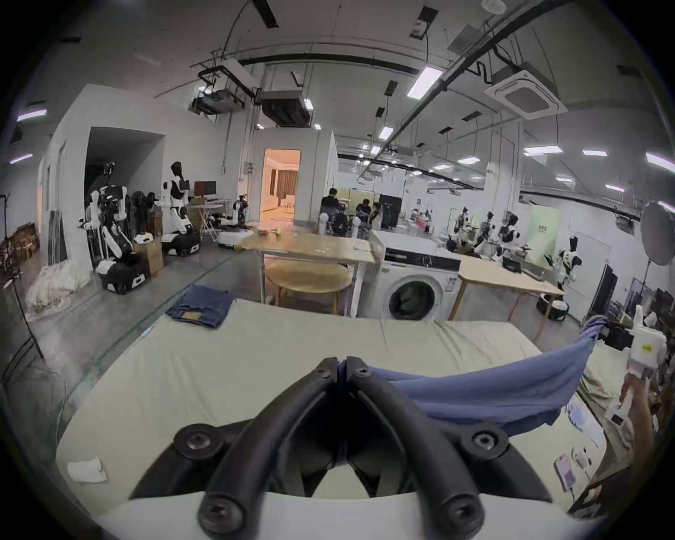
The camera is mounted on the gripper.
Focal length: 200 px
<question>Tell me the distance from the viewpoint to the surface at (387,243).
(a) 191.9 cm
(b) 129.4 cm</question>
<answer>b</answer>
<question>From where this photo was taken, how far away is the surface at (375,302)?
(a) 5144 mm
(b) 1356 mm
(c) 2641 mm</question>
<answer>b</answer>
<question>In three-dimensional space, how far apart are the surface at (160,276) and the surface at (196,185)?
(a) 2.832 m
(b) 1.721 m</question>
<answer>a</answer>
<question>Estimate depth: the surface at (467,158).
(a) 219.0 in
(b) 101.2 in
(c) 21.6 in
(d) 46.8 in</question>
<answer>a</answer>
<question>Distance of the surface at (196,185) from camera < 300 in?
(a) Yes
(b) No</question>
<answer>a</answer>
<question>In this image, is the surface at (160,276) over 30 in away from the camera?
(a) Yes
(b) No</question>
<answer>a</answer>
